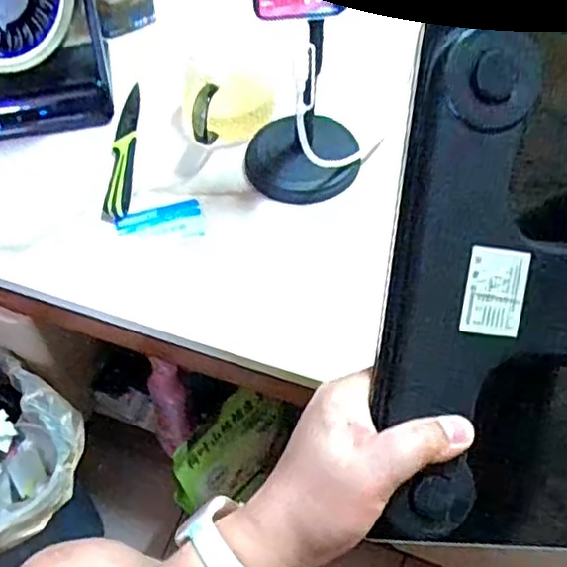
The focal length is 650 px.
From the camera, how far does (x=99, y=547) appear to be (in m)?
0.402

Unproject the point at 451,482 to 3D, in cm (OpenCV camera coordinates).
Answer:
(8.2, 9.9, 32.6)

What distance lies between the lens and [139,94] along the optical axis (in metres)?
0.746

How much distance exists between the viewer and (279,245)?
2.099 feet

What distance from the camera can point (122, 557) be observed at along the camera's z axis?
407 millimetres

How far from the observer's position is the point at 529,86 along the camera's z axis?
1.099 feet

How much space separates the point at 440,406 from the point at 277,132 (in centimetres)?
39.9

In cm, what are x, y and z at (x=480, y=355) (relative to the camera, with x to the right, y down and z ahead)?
(9.5, 3.7, 33.5)

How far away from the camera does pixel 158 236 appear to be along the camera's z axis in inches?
24.53

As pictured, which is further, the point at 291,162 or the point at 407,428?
the point at 291,162

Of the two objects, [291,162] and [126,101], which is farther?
[126,101]

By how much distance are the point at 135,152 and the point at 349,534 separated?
48.8 cm

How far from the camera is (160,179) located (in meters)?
0.661

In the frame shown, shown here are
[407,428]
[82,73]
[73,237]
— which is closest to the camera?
[407,428]

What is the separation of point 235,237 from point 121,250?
0.109 meters

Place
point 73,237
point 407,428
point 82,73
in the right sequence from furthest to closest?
1. point 82,73
2. point 73,237
3. point 407,428

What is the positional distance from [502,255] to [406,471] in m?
0.113

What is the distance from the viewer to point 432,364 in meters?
0.329

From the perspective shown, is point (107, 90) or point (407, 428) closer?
point (407, 428)

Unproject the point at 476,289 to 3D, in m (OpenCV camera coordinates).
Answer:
(0.091, 0.005, 0.333)

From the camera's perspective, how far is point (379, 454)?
309 mm

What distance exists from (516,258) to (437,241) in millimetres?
39

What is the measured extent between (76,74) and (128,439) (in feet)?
1.866
